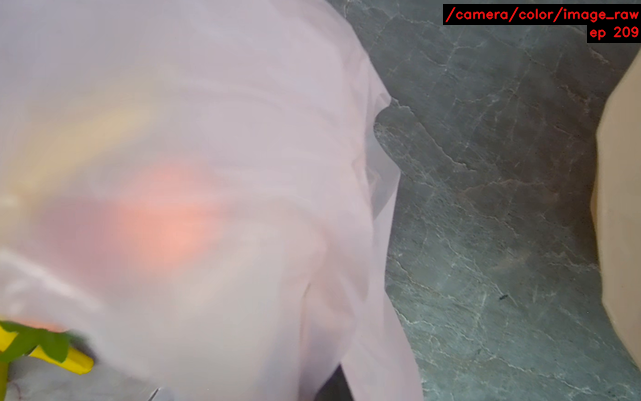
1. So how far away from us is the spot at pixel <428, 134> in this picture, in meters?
0.198 metres
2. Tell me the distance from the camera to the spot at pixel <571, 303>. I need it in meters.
0.217 metres
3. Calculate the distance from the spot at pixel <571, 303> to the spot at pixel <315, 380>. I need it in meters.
0.215 metres
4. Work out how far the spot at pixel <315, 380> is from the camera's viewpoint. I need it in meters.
0.075 metres
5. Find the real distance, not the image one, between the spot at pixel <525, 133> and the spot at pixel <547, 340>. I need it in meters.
0.125 metres
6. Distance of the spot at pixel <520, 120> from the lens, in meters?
0.200 metres
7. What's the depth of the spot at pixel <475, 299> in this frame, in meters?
0.213 metres
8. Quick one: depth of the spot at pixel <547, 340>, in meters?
0.219 metres
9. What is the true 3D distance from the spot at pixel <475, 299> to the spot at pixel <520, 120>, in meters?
0.109 metres
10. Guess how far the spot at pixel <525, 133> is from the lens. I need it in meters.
0.201 metres
